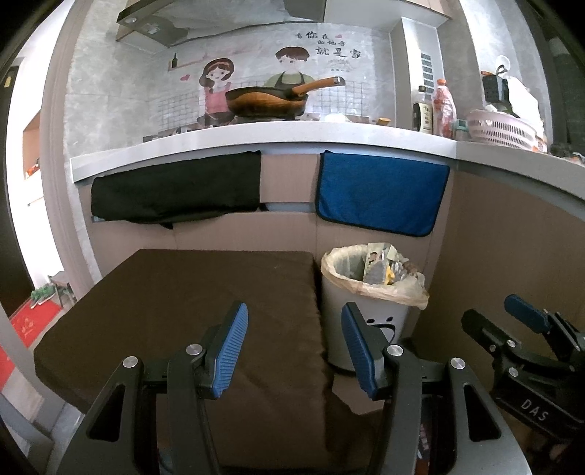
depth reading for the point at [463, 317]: 121 mm.
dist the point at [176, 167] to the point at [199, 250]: 264 mm.
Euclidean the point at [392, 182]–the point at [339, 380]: 546 mm.
